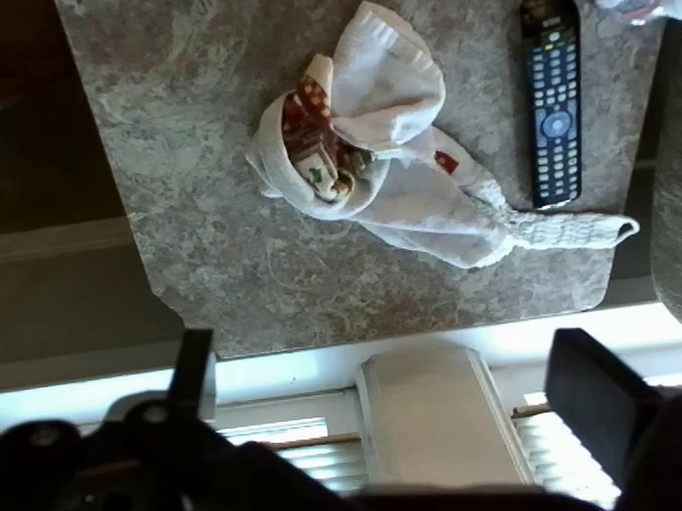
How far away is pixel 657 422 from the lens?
0.12 metres

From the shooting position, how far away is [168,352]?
0.88 meters

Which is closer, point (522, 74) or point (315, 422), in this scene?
point (522, 74)

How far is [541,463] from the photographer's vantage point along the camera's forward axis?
2.651 ft

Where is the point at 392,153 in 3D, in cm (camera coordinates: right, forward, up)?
(4.5, 57.6, 9.2)

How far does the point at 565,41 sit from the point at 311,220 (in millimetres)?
288

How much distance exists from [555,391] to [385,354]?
739mm

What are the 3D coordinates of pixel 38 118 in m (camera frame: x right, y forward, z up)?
(-0.558, 1.099, 0.255)

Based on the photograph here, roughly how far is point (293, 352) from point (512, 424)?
1.000 ft

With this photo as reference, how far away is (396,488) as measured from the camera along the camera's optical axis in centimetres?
73.7

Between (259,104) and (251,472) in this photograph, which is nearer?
(251,472)

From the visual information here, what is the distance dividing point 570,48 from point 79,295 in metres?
0.87

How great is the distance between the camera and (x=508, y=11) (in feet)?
1.87

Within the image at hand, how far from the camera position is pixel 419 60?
556mm

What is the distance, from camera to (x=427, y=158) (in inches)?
24.06

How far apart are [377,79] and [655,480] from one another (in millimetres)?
501

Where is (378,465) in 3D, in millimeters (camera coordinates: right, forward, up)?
(45, 774, -260)

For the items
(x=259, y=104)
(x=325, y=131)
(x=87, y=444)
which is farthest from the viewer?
(x=259, y=104)

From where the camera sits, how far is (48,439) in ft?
0.33

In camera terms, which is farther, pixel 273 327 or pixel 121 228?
pixel 121 228

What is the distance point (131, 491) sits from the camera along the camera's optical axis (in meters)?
0.11

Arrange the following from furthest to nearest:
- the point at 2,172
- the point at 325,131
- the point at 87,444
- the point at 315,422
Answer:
the point at 2,172 → the point at 315,422 → the point at 325,131 → the point at 87,444

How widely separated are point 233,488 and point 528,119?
1.952 ft
